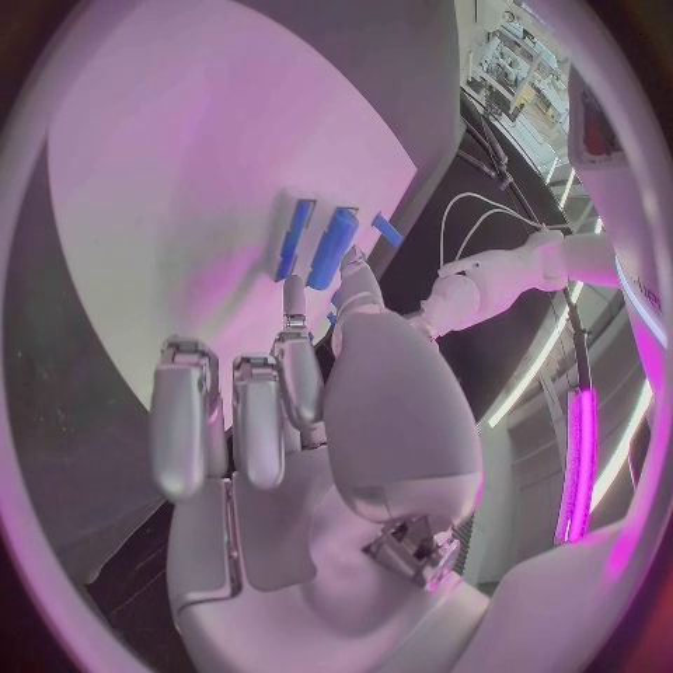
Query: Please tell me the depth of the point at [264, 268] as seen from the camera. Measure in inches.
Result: 5.4
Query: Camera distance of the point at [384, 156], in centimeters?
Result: 16.2
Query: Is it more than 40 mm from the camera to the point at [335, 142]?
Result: yes
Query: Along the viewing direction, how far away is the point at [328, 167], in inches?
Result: 4.6
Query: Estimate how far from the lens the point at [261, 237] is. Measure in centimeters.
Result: 11.4
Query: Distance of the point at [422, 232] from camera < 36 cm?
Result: no
